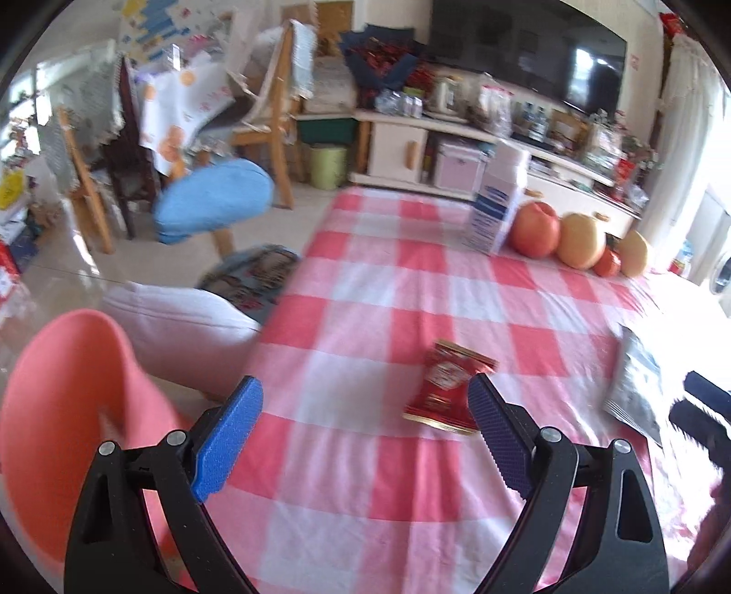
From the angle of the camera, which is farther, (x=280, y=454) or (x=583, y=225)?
(x=583, y=225)

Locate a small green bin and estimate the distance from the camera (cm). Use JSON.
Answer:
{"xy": [326, 167], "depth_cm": 134.2}

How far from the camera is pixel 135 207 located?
4.251 feet

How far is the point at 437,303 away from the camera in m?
0.255

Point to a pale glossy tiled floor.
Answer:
(68, 269)

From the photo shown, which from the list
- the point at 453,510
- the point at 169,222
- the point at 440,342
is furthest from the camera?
the point at 169,222

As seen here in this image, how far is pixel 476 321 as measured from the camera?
0.243m

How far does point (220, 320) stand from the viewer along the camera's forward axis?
22.1 centimetres

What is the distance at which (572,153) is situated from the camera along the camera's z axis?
1114mm

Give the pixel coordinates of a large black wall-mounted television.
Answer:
[525, 55]

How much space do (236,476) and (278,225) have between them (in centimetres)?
119.5

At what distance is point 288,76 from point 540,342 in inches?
48.28

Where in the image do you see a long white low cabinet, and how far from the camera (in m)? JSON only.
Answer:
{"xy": [394, 151], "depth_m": 1.196}

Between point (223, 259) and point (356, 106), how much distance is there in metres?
1.087

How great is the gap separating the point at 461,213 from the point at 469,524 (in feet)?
1.281

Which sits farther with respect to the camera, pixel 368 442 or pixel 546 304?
pixel 546 304

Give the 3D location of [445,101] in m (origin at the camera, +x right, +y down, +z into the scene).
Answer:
(0.359, -0.929, 1.020)

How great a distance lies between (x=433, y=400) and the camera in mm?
163

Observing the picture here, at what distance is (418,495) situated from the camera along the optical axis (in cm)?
13.9

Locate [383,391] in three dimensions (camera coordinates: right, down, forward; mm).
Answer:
(11, 62, 190)

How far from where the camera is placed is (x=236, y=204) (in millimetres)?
504
